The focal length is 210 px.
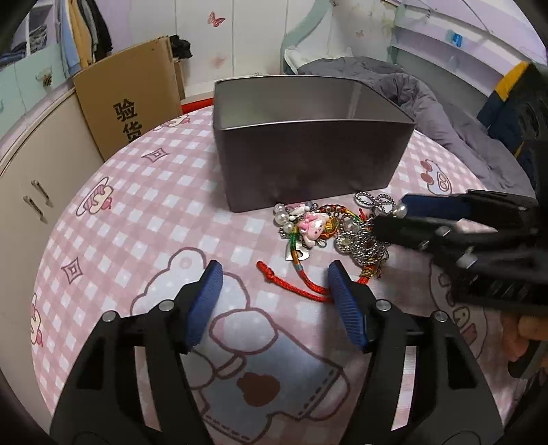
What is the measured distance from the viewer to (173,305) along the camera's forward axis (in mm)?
72

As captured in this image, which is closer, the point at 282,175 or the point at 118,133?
the point at 282,175

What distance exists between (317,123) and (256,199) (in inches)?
2.56

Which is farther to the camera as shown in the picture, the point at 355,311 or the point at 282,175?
the point at 282,175

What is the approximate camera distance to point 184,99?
1.095 metres

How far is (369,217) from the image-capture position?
15.0 centimetres

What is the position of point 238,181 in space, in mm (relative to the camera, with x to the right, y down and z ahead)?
(-23, -19, 130)

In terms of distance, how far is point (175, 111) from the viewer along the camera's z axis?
2.656 feet

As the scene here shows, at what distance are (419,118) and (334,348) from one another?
92.7 cm

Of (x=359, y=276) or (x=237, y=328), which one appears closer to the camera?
(x=237, y=328)

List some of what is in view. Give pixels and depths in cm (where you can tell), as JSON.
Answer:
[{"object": "grey metal box", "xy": [308, 147], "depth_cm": 12.0}, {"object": "round table", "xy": [136, 212], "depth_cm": 14.7}, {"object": "red cord", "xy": [294, 287]}, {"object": "cream cabinet", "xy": [37, 178]}, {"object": "cardboard carton", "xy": [130, 96], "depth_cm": 63.5}]

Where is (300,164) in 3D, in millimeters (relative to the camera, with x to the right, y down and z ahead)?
(16, -30, 129)

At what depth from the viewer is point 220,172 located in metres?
0.177

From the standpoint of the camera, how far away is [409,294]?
0.112 meters

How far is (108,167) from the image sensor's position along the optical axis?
0.184 metres

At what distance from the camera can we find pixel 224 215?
14.9 centimetres

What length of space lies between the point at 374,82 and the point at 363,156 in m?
1.162

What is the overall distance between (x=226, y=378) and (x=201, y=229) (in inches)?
3.84
